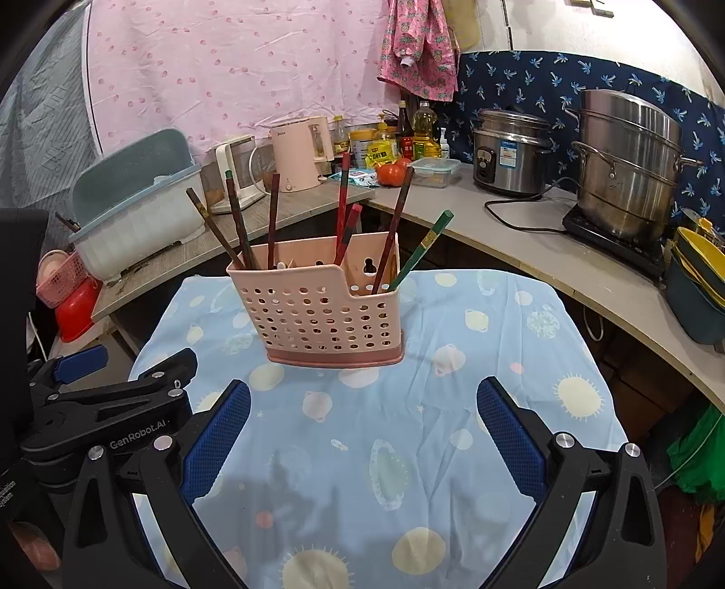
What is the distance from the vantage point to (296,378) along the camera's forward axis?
33.7 cm

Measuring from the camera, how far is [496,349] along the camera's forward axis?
0.33m

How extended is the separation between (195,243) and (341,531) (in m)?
0.68

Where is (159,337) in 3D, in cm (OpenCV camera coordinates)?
(-37.1, 5.9, 40.6)

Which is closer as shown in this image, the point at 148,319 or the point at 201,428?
the point at 201,428

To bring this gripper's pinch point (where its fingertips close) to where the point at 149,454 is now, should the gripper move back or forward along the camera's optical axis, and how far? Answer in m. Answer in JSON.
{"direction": "back", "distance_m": 0.080}

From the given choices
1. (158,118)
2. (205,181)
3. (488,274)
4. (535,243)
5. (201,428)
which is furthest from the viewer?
(205,181)

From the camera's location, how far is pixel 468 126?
96.8cm

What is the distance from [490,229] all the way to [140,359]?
74.2 centimetres

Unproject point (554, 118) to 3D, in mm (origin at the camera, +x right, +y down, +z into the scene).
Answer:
(643, -635, 629)

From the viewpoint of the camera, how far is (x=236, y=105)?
68.0 cm

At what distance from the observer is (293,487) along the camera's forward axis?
0.23 meters

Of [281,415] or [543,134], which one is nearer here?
[281,415]

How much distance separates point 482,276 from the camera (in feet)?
1.39

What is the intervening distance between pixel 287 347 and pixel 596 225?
2.201ft

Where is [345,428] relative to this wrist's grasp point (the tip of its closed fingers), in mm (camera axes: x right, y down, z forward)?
(-22, 95, 150)

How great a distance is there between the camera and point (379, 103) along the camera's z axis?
0.98 m

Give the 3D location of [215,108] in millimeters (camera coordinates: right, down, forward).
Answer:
(-478, -626, 637)

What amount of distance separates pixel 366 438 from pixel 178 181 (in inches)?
25.78

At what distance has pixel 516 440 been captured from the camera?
69 mm

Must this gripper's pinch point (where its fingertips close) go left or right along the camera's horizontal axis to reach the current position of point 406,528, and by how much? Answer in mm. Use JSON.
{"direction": "right", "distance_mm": 35}

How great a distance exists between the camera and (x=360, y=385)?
0.32 meters

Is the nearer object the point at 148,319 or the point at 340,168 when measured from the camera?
the point at 148,319

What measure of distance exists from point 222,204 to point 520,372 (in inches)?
34.42

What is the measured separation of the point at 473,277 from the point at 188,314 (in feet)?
1.65

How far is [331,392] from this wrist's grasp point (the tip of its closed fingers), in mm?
203

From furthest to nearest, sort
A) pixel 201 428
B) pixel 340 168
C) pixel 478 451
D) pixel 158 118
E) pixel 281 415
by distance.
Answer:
pixel 340 168 → pixel 158 118 → pixel 281 415 → pixel 478 451 → pixel 201 428
